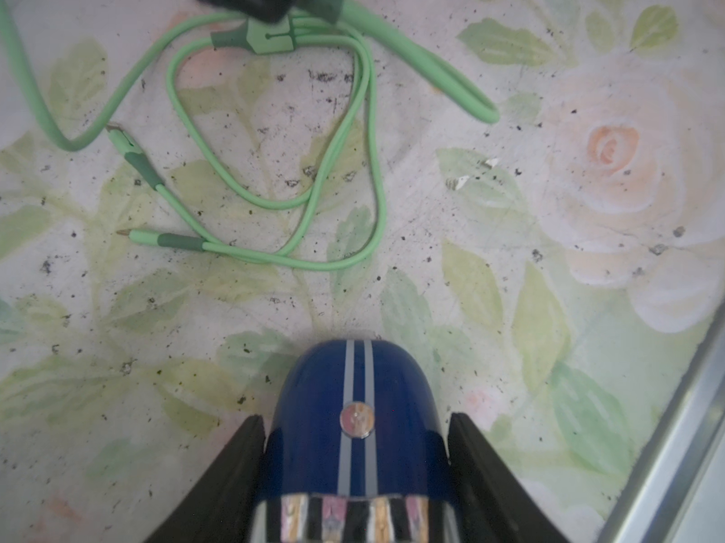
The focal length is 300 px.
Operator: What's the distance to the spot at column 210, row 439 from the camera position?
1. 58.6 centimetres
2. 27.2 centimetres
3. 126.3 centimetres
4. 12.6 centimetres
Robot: 4.
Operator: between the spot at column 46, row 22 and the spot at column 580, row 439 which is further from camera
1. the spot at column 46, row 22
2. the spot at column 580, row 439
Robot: 1.
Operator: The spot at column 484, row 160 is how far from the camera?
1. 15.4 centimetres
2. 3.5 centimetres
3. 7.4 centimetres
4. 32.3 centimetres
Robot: 1.
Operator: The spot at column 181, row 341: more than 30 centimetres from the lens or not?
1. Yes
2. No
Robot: 2.
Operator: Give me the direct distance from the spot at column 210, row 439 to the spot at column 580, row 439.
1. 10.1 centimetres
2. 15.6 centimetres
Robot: 2.
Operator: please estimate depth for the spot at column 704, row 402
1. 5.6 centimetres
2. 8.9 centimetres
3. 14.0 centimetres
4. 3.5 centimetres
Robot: 3.
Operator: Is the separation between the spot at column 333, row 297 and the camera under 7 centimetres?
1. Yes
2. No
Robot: 2.
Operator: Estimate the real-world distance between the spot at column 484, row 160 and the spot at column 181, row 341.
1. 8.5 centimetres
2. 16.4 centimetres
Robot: 2.
